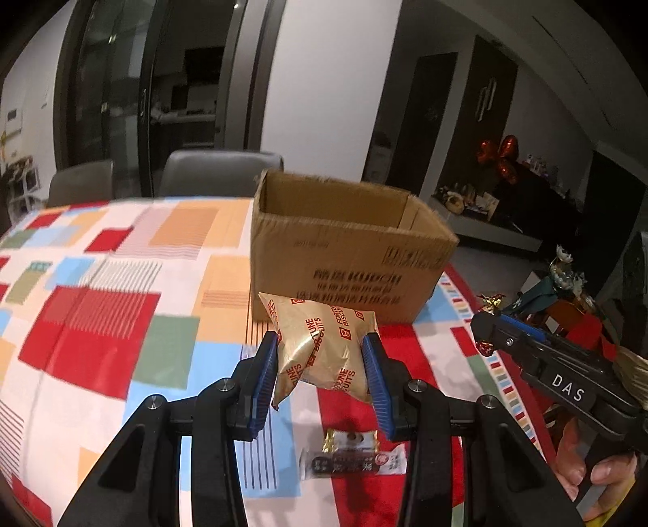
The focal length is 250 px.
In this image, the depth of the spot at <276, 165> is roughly 64cm.
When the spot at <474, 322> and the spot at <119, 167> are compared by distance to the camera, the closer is the spot at <474, 322>.
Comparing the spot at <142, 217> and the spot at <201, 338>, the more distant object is the spot at <142, 217>.
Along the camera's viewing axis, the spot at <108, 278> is 31cm out.
